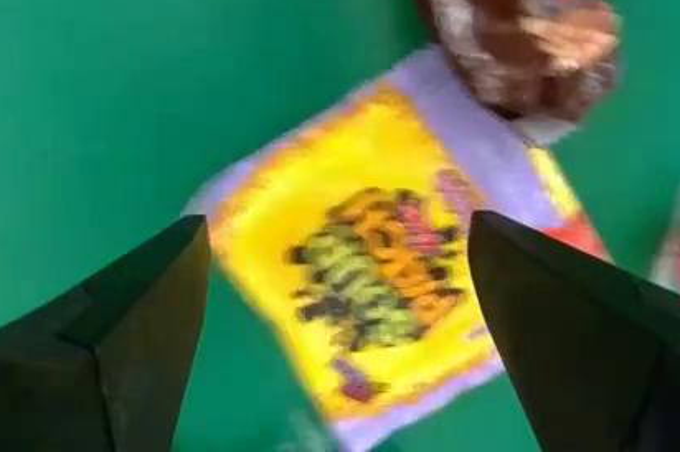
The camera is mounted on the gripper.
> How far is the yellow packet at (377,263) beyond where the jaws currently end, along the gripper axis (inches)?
0.5 in.
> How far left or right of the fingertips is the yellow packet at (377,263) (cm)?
1.1 cm to the right.
